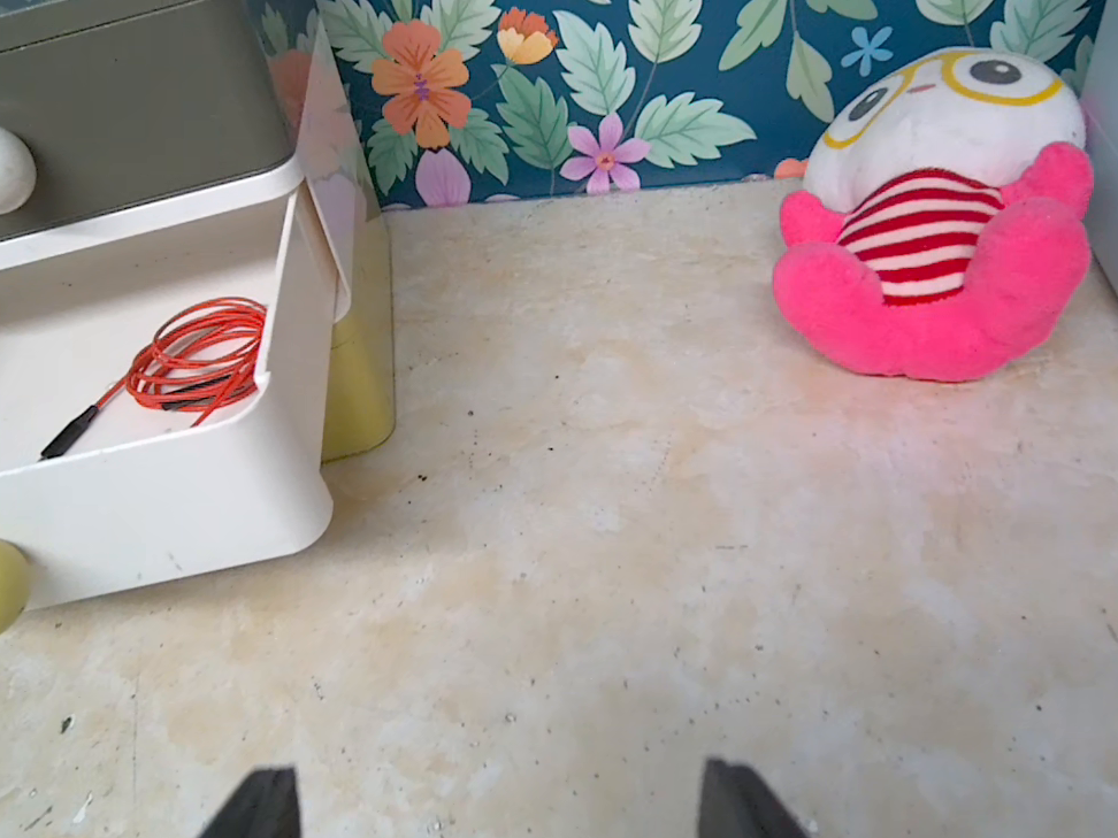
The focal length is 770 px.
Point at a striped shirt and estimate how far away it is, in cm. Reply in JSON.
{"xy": [912, 230], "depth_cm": 33.2}
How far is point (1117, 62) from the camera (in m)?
0.358
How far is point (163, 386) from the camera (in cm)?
30.4
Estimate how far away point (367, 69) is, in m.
0.537
